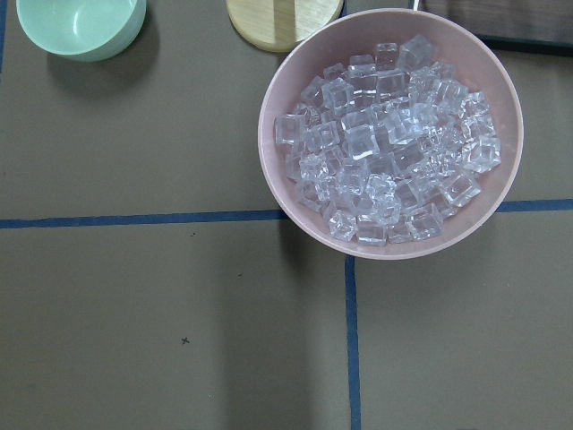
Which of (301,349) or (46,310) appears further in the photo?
(46,310)

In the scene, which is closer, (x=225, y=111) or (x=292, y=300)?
(x=292, y=300)

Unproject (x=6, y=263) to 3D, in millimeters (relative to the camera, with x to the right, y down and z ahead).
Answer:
(-307, 55, 451)

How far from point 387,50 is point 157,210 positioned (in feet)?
0.901

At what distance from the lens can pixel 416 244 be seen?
33.9 cm

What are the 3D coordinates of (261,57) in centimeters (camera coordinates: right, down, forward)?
(-2.8, -16.8, 44.5)

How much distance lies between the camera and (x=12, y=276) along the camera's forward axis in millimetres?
448

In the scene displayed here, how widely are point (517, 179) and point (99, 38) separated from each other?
1.531 ft

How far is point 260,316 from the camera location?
0.410 metres

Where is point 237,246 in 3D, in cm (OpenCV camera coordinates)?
(-5.1, 3.4, 42.2)

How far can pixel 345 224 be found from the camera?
355mm

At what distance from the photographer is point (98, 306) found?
1.417 ft

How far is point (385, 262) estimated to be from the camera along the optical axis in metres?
0.403

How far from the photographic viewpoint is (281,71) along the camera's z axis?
340 mm

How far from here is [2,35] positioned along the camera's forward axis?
0.490m

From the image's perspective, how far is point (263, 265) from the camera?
417 mm

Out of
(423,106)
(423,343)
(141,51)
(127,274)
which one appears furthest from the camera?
(141,51)

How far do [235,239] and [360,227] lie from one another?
0.135 metres

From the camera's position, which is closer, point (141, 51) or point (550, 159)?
point (550, 159)

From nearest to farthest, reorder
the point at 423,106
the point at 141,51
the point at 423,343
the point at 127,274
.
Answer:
the point at 423,106 < the point at 423,343 < the point at 127,274 < the point at 141,51

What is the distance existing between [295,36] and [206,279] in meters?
0.269

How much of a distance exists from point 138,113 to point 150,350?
0.829 feet

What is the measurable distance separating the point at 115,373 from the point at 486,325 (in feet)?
1.200
